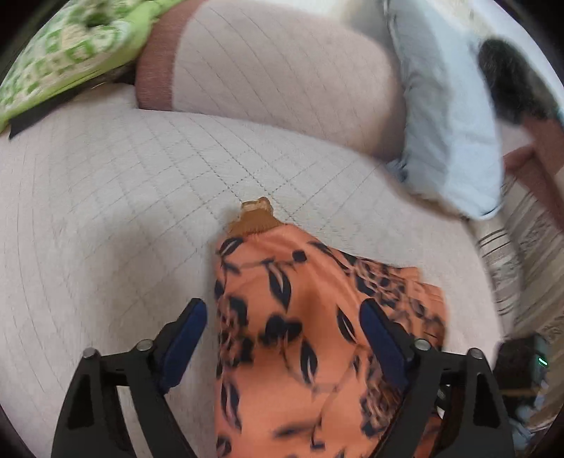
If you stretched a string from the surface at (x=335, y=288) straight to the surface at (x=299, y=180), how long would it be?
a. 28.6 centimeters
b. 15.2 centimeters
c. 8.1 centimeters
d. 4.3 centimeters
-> b
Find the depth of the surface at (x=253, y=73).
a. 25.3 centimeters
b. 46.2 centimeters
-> a
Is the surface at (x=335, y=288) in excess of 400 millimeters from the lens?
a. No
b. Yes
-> a
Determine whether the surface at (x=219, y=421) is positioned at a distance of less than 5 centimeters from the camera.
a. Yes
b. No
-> b
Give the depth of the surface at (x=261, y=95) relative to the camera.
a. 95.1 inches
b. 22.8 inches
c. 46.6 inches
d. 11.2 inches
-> d
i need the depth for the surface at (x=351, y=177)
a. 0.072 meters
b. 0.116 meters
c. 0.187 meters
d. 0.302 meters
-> d
